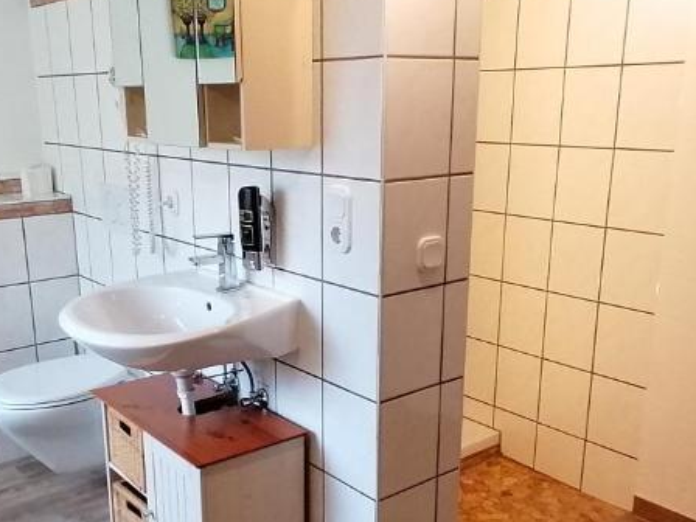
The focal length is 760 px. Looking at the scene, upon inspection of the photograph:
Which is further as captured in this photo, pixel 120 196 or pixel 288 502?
pixel 120 196

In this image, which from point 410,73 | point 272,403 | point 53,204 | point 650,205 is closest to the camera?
point 410,73

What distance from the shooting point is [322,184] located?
1.88 meters

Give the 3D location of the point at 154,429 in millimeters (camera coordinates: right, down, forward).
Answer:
(-520, 453, 1979)

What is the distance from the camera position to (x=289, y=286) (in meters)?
2.03

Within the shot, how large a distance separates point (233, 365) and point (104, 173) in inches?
42.5

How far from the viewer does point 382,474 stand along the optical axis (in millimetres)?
1864

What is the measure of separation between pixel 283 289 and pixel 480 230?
1.31 metres

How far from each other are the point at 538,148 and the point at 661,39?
0.54 meters

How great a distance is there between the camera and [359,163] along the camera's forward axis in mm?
1769

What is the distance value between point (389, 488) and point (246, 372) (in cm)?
58

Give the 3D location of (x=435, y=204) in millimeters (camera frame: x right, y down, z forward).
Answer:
(203, -129, 1845)

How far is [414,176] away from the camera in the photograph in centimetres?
178

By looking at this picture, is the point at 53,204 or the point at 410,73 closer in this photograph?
the point at 410,73

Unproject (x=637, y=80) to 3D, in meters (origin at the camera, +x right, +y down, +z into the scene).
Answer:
(0.92, -0.57, 2.56)

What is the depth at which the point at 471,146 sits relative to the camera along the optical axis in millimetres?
1897

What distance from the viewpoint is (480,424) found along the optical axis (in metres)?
3.22

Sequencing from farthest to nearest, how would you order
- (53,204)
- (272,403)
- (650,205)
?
(53,204), (650,205), (272,403)

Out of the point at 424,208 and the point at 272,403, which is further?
the point at 272,403

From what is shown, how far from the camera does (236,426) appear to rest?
202cm

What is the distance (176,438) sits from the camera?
193 centimetres

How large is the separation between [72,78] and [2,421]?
136 cm

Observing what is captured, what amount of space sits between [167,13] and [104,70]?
0.86m
